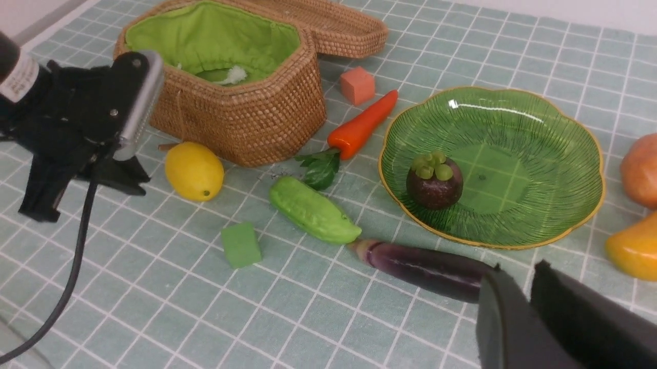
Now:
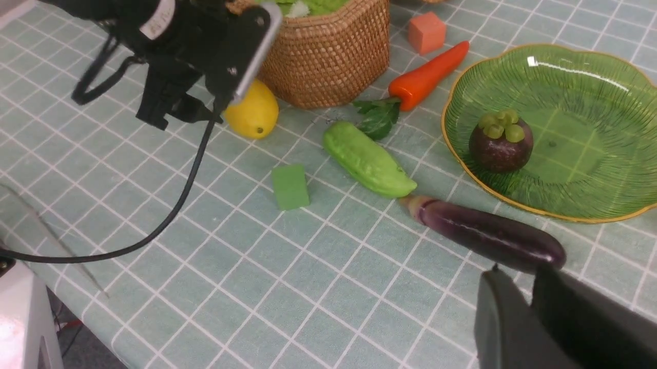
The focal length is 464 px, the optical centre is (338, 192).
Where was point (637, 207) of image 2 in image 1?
[564, 229]
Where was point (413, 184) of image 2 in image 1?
[358, 230]
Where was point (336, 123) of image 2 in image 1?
[281, 178]
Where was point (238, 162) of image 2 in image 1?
[188, 226]
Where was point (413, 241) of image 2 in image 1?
[364, 284]
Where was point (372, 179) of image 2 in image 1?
[319, 229]
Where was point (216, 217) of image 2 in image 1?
[169, 283]
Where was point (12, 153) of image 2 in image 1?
out of view
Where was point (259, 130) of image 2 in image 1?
[206, 193]
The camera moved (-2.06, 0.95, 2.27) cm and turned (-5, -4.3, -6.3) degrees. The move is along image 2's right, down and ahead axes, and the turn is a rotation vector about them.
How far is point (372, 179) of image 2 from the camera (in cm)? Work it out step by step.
Same point in image 1: (319, 229)
Lens distortion: small
Without the rotation = (319, 229) rotated by (5, 4.3, 6.3) degrees = (352, 188)
Parallax in x = 352 - 372 = -20 px
Pixels from centre = 352 - 338 = 14 px
Depth = (focal length * move right - pixels from centre * move ahead) / parallax = (464 * (-2.06) - 14 * 2.27) / (-20) = (-955.84 - 31.78) / (-20) = -987.62 / (-20) = 49.4 cm
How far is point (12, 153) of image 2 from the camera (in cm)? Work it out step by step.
Same point in image 1: out of view, so can't triangulate
Depth ~ 60.0 cm
